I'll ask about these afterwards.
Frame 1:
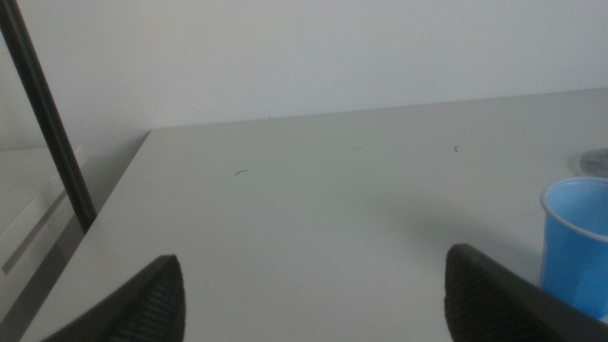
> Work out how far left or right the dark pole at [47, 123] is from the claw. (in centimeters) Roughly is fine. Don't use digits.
Twenty-six centimetres to the left
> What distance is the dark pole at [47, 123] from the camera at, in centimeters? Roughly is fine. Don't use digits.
Forty-four centimetres
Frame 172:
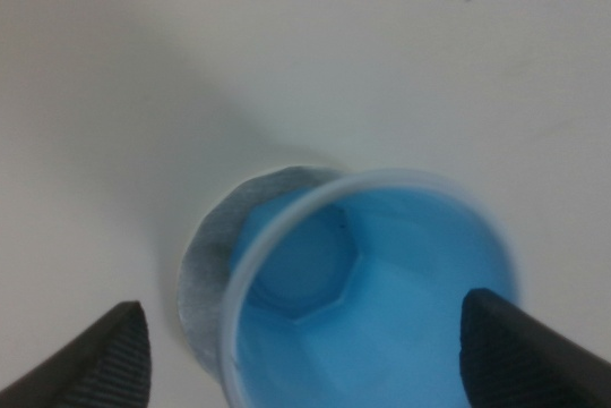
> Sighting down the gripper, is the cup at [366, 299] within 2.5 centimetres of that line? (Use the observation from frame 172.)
No
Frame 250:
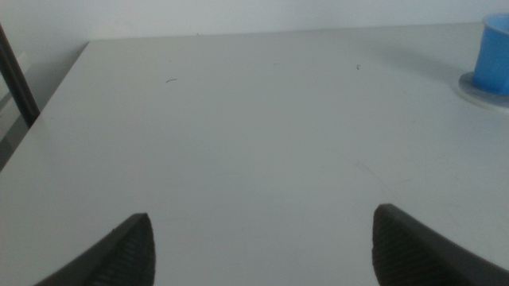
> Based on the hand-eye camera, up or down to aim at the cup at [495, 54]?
Up
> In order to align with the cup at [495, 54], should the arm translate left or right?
Right
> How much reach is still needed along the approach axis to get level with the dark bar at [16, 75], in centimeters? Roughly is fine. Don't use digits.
Thirty-two centimetres
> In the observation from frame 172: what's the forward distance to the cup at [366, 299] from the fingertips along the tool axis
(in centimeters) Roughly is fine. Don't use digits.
Eight centimetres
